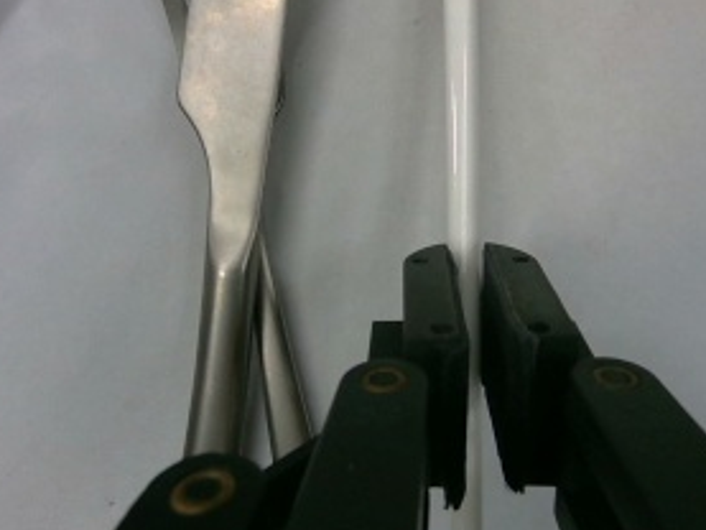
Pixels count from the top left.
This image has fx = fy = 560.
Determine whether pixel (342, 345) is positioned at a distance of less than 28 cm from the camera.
Yes.

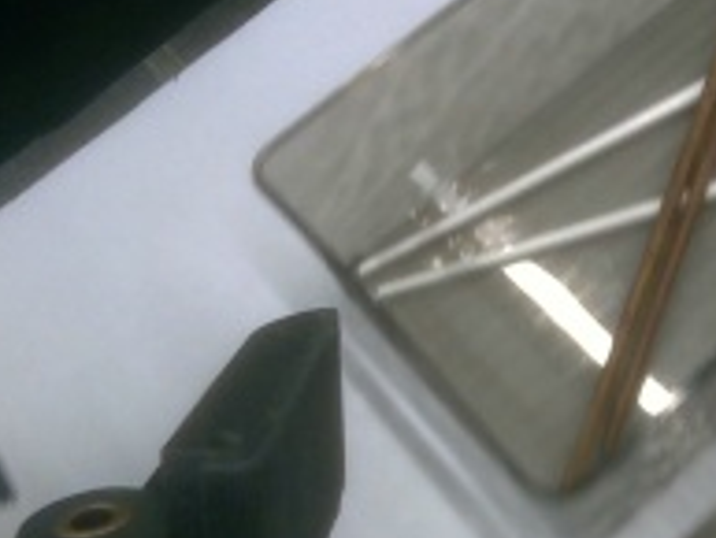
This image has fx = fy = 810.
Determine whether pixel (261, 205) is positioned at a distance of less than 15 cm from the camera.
No.

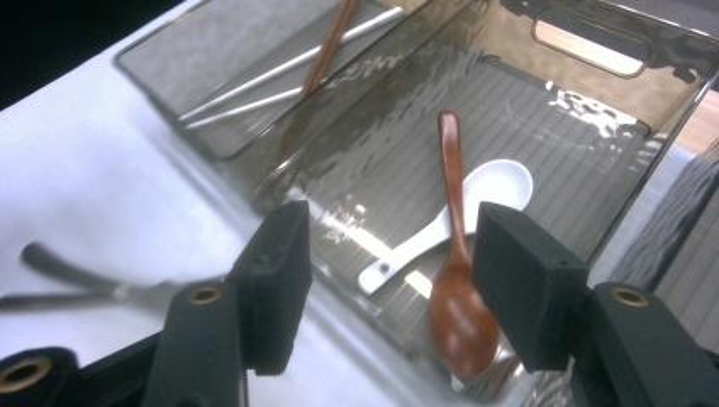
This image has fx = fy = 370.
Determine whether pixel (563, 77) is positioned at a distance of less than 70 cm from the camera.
Yes.

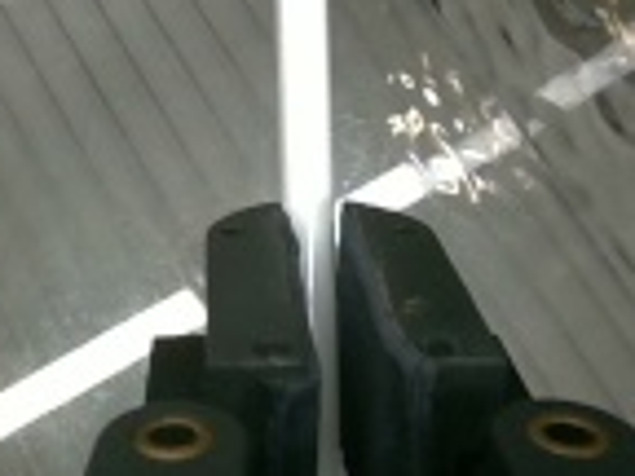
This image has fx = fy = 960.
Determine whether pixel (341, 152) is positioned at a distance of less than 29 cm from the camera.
Yes.

